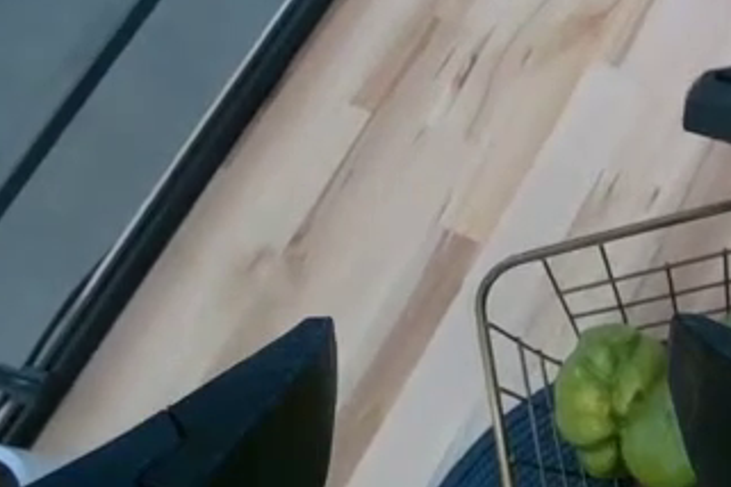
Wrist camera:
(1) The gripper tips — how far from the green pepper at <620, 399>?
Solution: ~21.7 centimetres.
